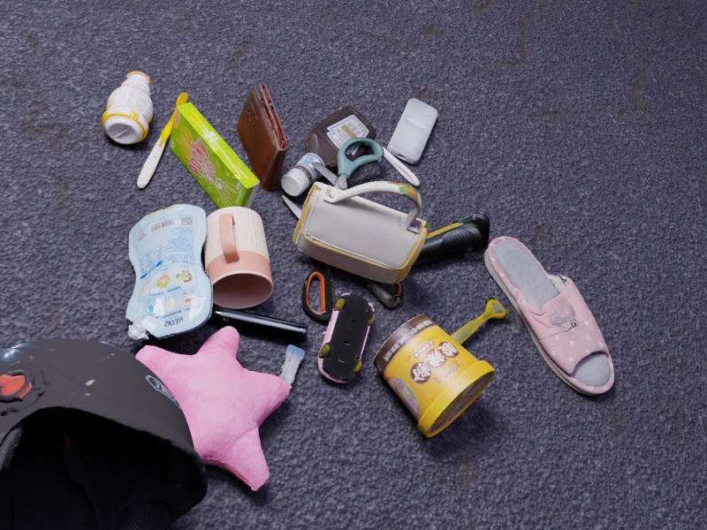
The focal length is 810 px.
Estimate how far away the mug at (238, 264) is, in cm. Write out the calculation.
Edges: (227, 206), (245, 308)
Real size ≈ 13.0 cm
Apparent size = sqrt((245 - 227)^2 + (308 - 206)^2) = 104 px
Distance from the camera = focal length * real size / apparent size = 810 * 13.0 / 104 = 101.2 cm
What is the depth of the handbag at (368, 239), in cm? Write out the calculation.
Edges: (293, 233), (427, 233)
Real size ≈ 17.3 cm
Apparent size = 427 - 293 = 134 px
Distance from the camera = focal length * real size / apparent size = 810 * 17.3 / 134 = 104.6 cm
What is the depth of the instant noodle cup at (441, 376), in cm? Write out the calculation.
Edges: (389, 336), (464, 411)
Real size ≈ 13.4 cm
Apparent size = sqrt((464 - 389)^2 + (411 - 336)^2) = 106 px
Distance from the camera = focal length * real size / apparent size = 810 * 13.4 / 106 = 102.4 cm
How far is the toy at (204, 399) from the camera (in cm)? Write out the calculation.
Edges: (162, 348), (252, 489)
Real size ≈ 19.0 cm
Apparent size = sqrt((252 - 162)^2 + (489 - 348)^2) = 167 px
Distance from the camera = focal length * real size / apparent size = 810 * 19.0 / 167 = 92.2 cm
